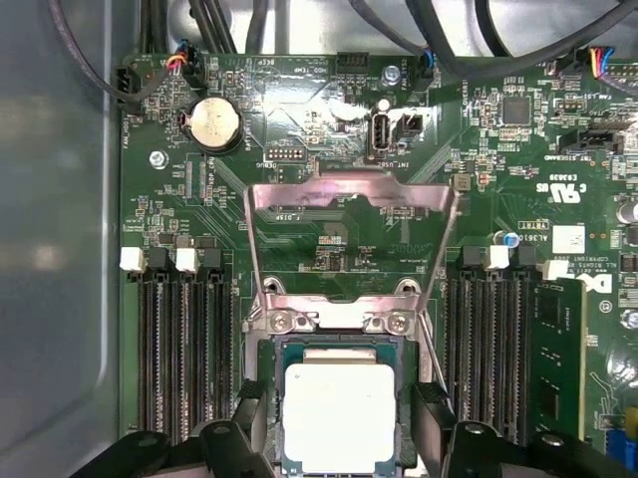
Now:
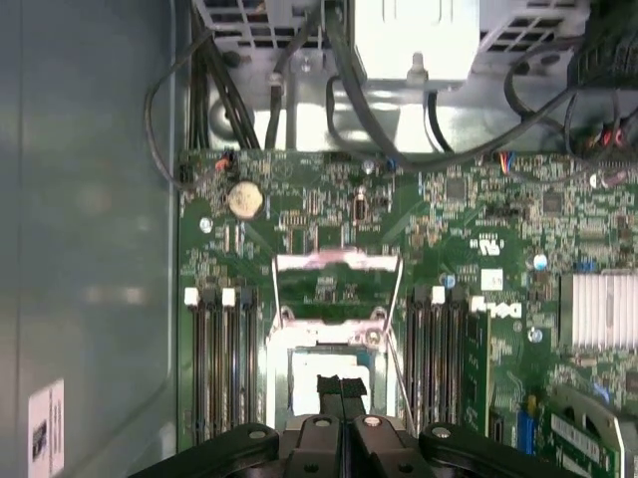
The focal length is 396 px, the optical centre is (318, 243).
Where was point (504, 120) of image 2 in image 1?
[582, 18]
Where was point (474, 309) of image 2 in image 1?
[552, 277]
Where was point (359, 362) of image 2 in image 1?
[379, 358]
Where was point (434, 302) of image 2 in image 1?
[492, 267]
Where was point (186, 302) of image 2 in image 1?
[124, 266]
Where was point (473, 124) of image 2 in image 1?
[536, 25]
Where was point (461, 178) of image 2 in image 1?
[524, 94]
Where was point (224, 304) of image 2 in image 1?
[180, 269]
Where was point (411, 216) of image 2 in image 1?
[452, 149]
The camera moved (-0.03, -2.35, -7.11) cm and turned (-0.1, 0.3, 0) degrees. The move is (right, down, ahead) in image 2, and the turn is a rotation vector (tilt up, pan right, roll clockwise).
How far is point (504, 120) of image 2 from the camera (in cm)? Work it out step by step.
Same point in image 1: (582, 18)
Lens distortion: small
With the camera's turn undone = (582, 18) rotated by (0.1, -0.3, 0) degrees = (579, 18)
Disparity in y = 18 - 120 = -102 px
Pixels from centre = 18 - 243 = -225 px
Depth = (focal length · move down - pixels from centre · move ahead) / disparity = (396 · (-2.35) - (-225) · (-7.11)) / (-102) = (-930.6 - 1599.75) / (-102) = -2530.35 / (-102) = 24.8 cm
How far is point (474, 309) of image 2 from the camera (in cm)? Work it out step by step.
Same point in image 1: (552, 277)
Lens distortion: small
With the camera's turn undone = (552, 277) rotated by (0.1, -0.3, 0) degrees = (549, 276)
Disparity in x = 549 - 474 = 75 px
Pixels from centre = 549 - 318 = 231 px
Depth = (focal length · move right - pixels from centre · move ahead) / disparity = (396 · (-0.03) - 231 · (-7.11)) / 75 = (-11.88 - (-1642.41)) / 75 = 1630.53 / 75 = 21.7 cm
